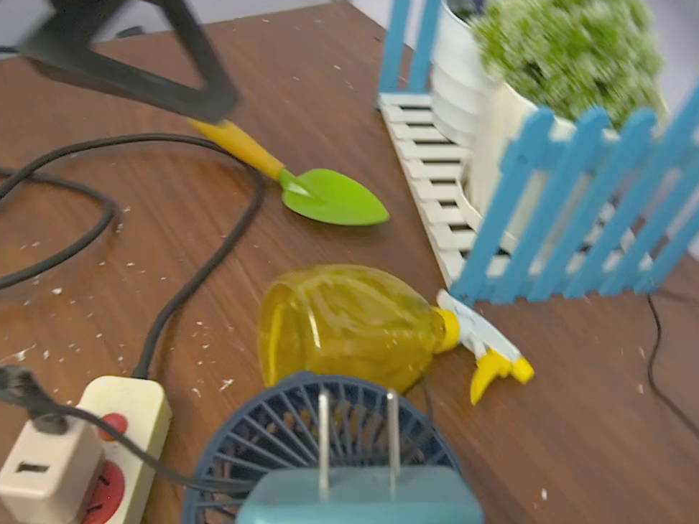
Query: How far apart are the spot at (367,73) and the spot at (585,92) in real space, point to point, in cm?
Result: Estimated: 35 cm.
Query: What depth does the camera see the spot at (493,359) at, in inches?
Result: The depth is 14 in.
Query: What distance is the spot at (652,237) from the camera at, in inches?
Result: Looks like 16 in.
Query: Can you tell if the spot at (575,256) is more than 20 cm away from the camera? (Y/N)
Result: Y
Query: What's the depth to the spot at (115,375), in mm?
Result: Somewhere near 328 mm.
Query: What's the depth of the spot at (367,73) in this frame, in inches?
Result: About 26 in from the camera.
